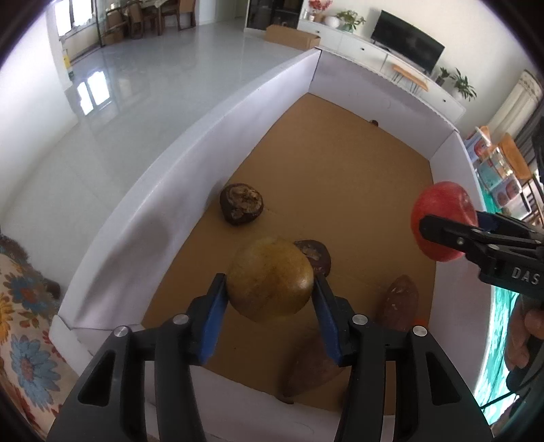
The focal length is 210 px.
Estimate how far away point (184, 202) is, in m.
0.150
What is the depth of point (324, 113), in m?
0.316
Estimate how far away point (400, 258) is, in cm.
21.6
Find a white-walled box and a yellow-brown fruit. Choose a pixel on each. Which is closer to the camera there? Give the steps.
White-walled box: pixel (203, 143), depth: about 13.1 cm
Yellow-brown fruit: pixel (270, 279), depth: about 9.5 cm
Depths: 9.5 < 13.1
Answer: yellow-brown fruit
